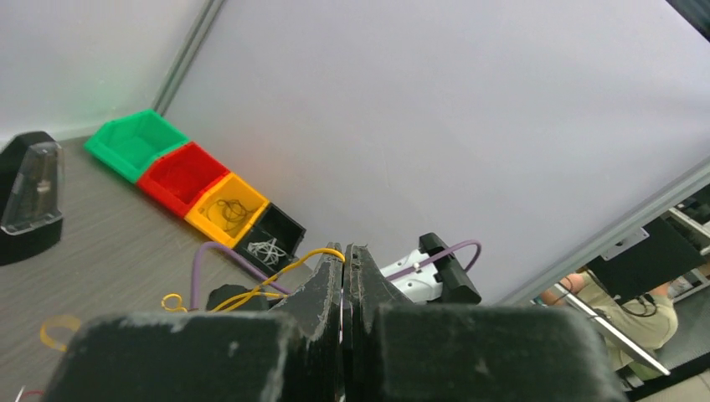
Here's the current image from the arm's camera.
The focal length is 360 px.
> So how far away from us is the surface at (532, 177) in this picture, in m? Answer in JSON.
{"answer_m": 0.82}
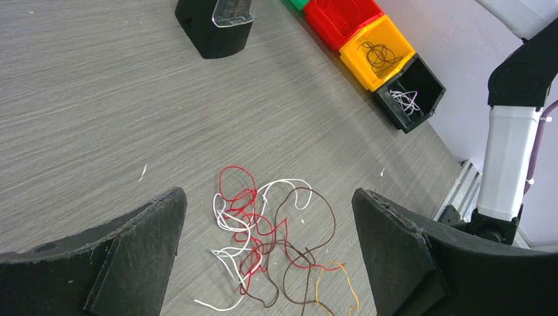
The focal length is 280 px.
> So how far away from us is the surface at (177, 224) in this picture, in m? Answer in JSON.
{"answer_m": 0.13}
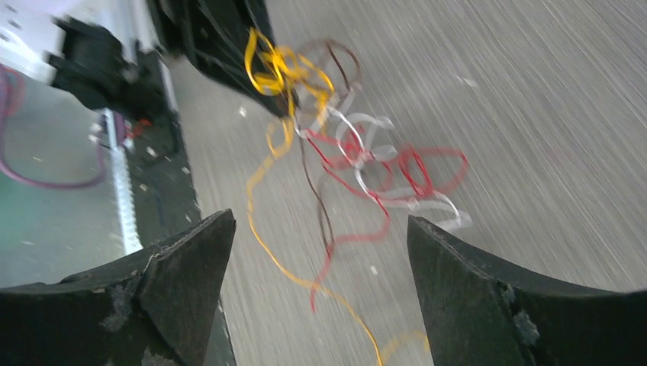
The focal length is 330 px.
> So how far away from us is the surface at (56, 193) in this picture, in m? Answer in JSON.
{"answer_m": 0.53}
